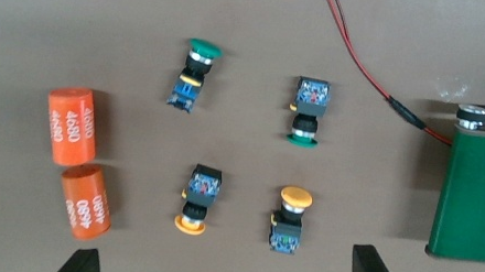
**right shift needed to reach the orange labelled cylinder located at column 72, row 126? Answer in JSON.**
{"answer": false}

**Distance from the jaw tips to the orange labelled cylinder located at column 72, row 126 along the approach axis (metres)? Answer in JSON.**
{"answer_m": 0.309}

